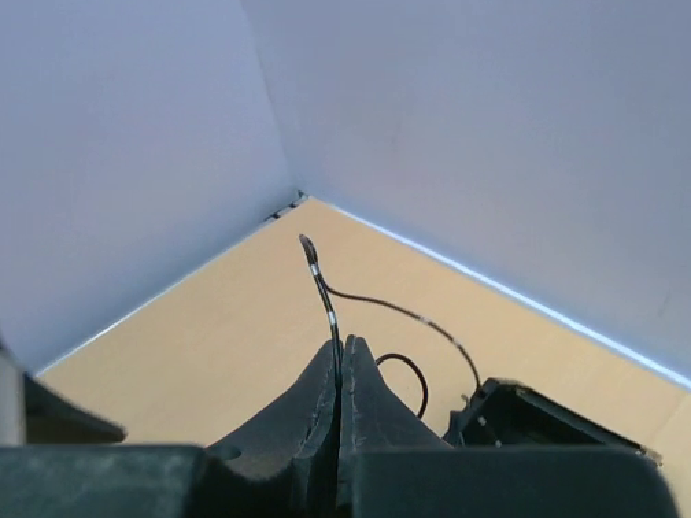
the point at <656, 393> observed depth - 17.3 in
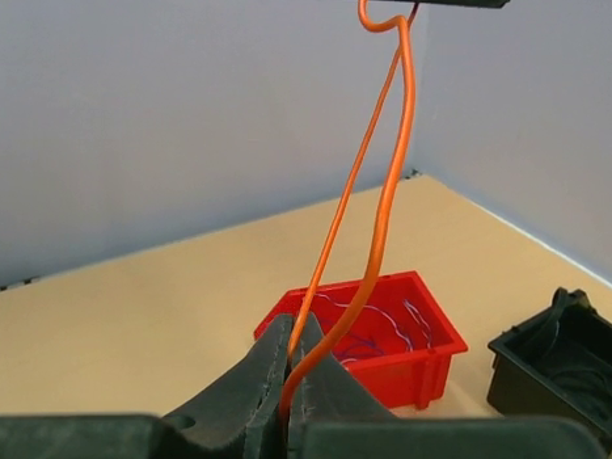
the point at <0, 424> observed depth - 1.3 in
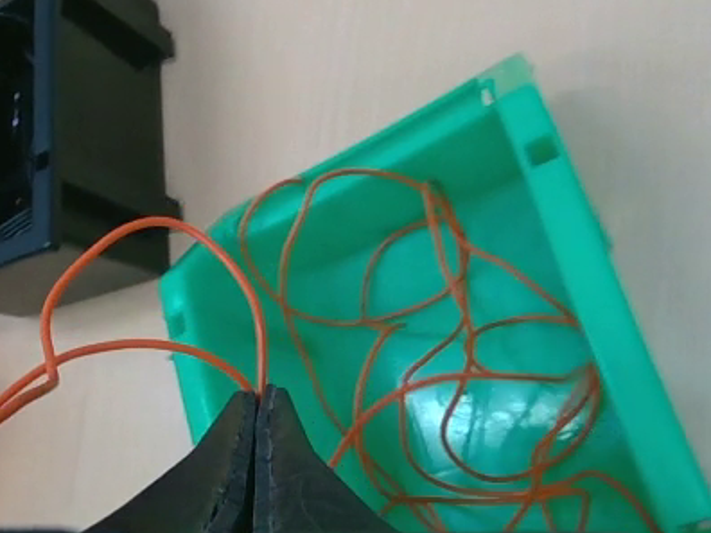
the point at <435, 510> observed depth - 9.4 in
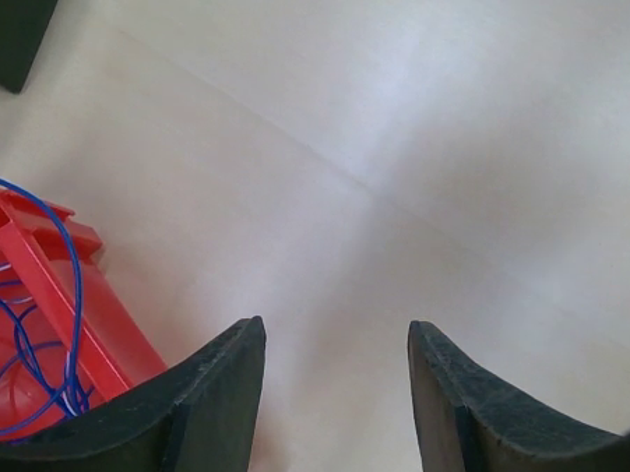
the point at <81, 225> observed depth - 10.3 in
